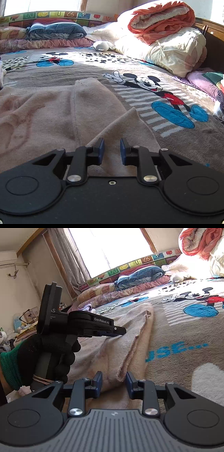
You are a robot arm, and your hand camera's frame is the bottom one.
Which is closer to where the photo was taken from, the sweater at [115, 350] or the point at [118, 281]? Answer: sweater at [115, 350]
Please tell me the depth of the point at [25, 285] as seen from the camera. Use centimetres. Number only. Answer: 192.1
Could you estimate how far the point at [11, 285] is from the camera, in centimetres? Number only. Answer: 162.1
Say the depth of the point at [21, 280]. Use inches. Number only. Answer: 72.1
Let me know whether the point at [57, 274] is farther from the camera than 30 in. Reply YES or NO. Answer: YES
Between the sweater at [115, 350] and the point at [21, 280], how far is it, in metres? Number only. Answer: 2.668
